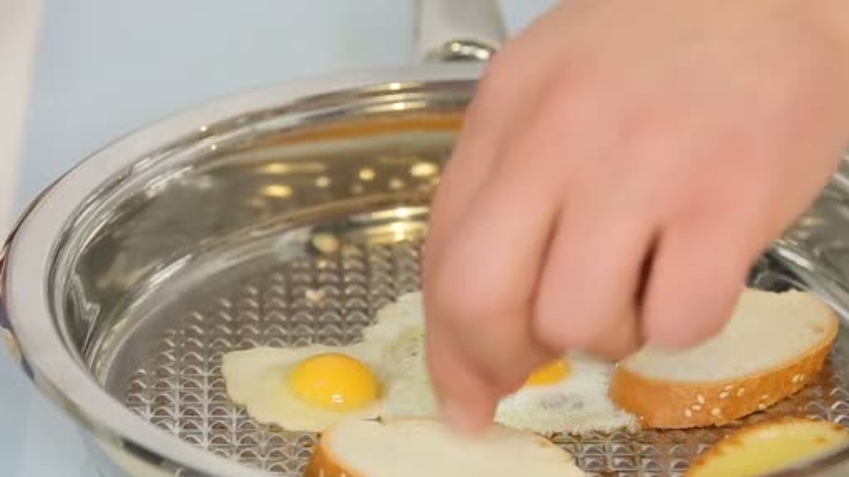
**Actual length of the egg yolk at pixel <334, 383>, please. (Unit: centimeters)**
The estimate for the length of the egg yolk at pixel <334, 383> is 2.3 centimeters.

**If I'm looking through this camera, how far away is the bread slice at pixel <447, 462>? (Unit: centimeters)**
The camera's distance to the bread slice at pixel <447, 462> comes out to 62.8 centimeters.

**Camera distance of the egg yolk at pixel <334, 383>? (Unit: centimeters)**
In camera coordinates, the egg yolk at pixel <334, 383> has a depth of 68.6 centimeters.

